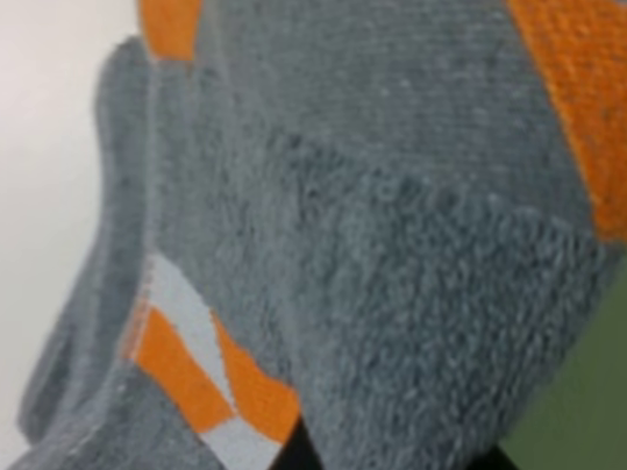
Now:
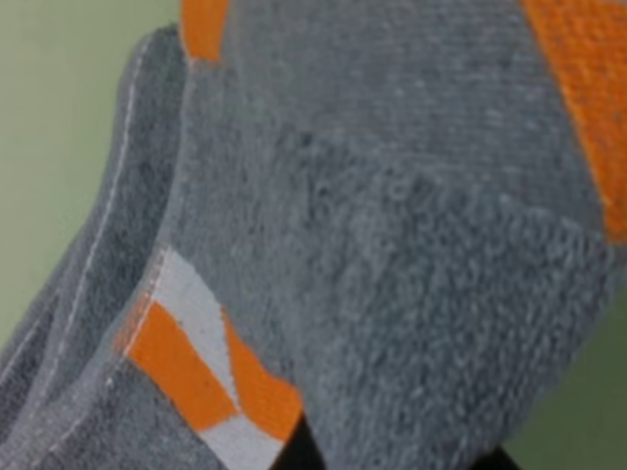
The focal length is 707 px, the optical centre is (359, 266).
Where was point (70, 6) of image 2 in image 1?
out of view
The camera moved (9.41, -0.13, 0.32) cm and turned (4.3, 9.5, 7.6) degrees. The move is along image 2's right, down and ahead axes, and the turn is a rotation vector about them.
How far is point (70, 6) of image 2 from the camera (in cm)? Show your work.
In image 1: out of view, so can't triangulate
Depth by eye ~ 21.3 cm
